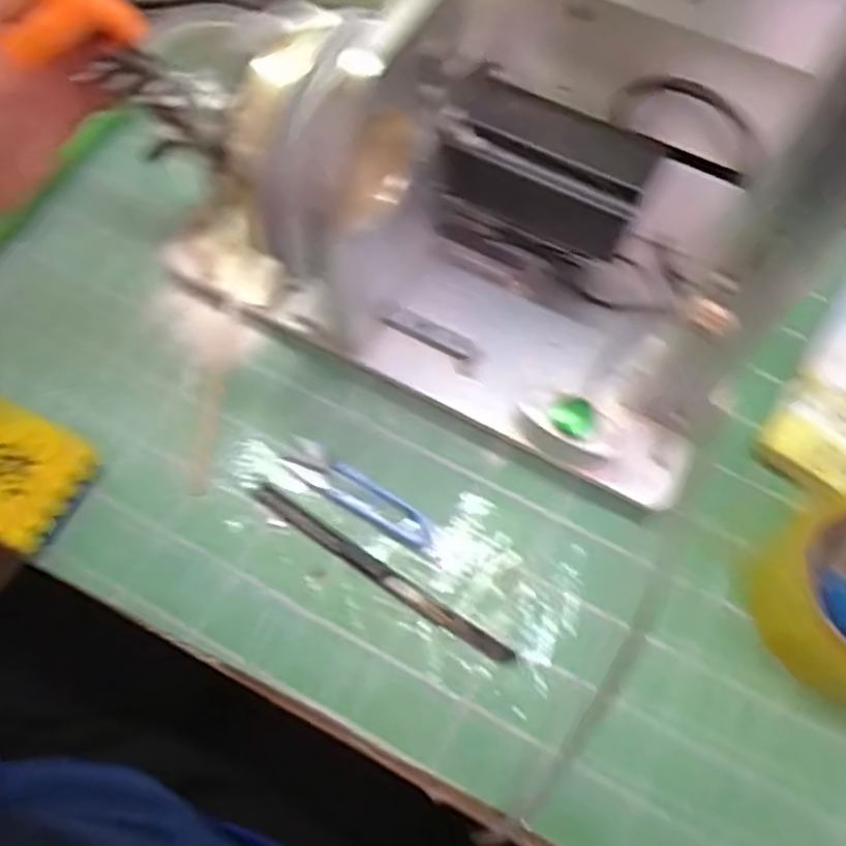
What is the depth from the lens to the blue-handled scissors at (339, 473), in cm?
44.8
